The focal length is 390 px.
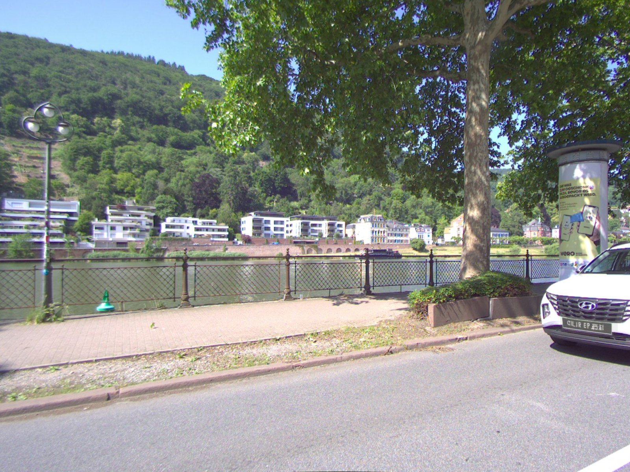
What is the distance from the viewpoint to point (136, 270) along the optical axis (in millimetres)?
8684

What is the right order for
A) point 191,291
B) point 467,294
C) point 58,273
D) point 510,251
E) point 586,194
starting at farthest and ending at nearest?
point 510,251, point 586,194, point 191,291, point 58,273, point 467,294

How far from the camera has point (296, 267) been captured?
34.1 feet

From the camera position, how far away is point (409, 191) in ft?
58.2

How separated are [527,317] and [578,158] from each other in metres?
5.34

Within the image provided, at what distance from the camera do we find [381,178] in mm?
17569

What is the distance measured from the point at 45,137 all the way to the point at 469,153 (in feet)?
28.3

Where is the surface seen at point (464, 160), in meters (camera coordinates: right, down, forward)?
(3.45, -1.69, 8.74)

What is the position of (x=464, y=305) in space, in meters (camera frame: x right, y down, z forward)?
(2.92, 1.31, 7.35)

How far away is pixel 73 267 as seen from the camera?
8.22m

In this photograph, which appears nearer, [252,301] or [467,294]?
[467,294]

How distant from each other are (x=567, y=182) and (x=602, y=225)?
1496 mm

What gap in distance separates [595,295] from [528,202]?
1888 cm

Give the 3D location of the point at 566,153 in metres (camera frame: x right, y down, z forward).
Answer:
(7.13, -2.26, 10.53)

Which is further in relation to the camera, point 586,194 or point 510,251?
point 510,251

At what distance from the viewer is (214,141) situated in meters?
8.65

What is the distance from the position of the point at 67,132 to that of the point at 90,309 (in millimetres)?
3408

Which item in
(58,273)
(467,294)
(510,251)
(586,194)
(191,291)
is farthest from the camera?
(510,251)

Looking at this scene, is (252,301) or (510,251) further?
(510,251)

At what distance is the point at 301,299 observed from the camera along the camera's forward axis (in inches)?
385

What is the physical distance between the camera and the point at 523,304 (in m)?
8.14

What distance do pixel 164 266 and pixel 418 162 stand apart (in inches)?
472

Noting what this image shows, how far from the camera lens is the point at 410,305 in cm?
740
